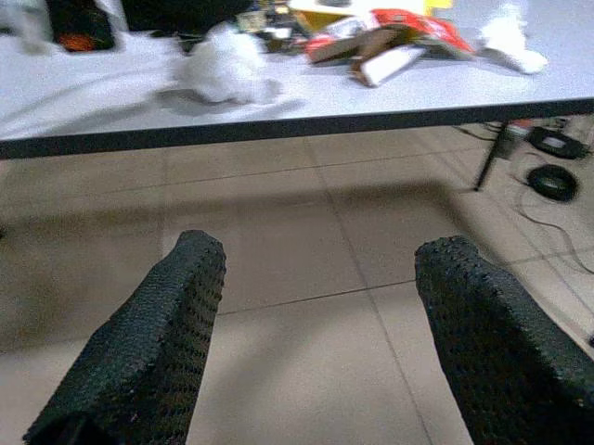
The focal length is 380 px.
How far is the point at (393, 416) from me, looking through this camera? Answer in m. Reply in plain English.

The range from the camera to the point at (393, 416) is 0.777 meters.

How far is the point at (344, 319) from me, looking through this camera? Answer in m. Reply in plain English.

The range from the camera to the point at (344, 319) is 0.920 meters.

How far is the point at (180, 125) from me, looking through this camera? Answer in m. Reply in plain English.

The range from the camera to the point at (180, 125) is 0.272 meters.

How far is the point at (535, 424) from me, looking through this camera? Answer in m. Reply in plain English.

The range from the camera to the point at (535, 424) is 0.059 meters.

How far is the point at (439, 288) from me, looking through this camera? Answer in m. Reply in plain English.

The range from the camera to the point at (439, 288) is 0.089 meters.

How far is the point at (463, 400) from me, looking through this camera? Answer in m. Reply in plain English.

The range from the camera to the point at (463, 400) is 0.078 meters.

